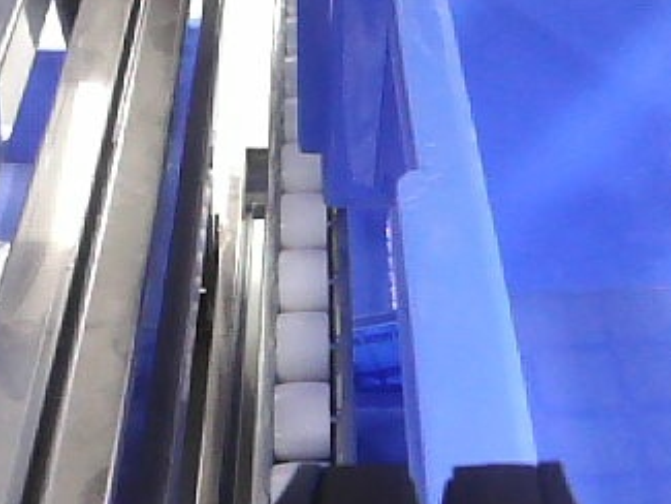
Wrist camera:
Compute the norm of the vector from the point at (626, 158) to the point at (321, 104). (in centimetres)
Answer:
12.8 centimetres
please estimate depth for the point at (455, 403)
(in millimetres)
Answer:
201 millimetres
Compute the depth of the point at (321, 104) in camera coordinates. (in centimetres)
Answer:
42.8 centimetres
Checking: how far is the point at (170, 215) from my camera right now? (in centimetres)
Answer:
49.2 centimetres
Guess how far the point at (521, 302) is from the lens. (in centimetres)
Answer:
44.3 centimetres
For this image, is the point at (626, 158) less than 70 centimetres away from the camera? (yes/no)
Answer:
Yes
